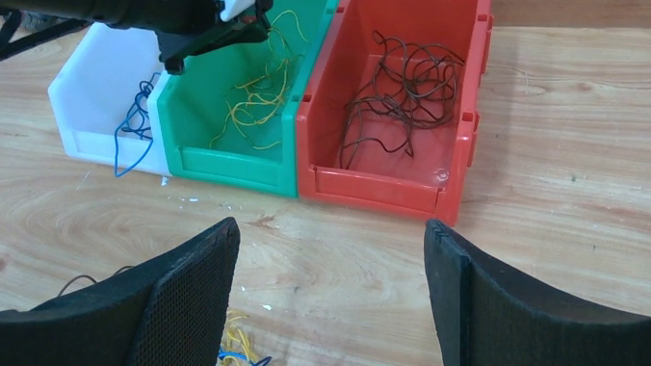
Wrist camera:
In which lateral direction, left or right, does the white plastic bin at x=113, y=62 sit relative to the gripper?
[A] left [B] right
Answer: A
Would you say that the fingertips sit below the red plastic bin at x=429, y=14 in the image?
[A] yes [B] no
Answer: A
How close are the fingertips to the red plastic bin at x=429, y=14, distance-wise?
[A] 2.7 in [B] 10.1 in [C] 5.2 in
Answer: B
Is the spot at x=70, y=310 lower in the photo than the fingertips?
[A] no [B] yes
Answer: B
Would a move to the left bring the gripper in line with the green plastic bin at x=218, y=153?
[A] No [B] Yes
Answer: B
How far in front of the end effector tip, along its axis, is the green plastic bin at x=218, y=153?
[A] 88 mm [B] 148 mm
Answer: B
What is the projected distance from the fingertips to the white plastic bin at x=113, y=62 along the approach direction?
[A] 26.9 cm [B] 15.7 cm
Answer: A
